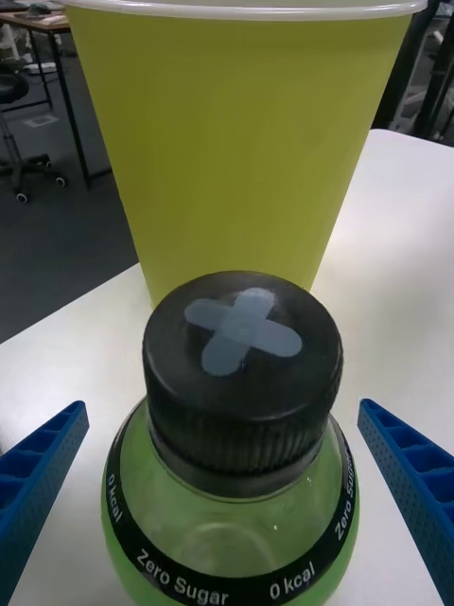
**How far from the camera would you say the spot at 160,496 is?
Options: 11 cm | 7 cm**
7 cm

**How far from the camera would you say the spot at 253,113 is?
Options: 35 cm | 18 cm**
18 cm

**How far from the camera would you say the spot at 327,83 is?
Options: 17 cm | 9 cm | 12 cm**
17 cm

**How far from the camera would you say the spot at 314,586 is?
Options: 4 cm | 13 cm | 7 cm**
7 cm

**How far from the camera would you say the spot at 26,149 is?
Options: 653 cm | 232 cm | 1096 cm | 389 cm**
232 cm

**How far from the camera would you say the spot at 58,134 is?
Options: 248 cm | 160 cm**
248 cm

